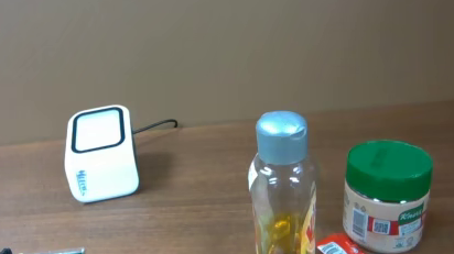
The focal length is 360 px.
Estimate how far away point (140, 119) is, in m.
0.646
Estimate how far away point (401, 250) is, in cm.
31.0
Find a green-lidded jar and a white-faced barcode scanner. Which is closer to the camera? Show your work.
Green-lidded jar: at (389, 164), depth: about 29.2 cm
White-faced barcode scanner: at (100, 158), depth: about 44.7 cm
Comparison: 29.2 < 44.7
Closer: green-lidded jar
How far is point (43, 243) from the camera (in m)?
0.408
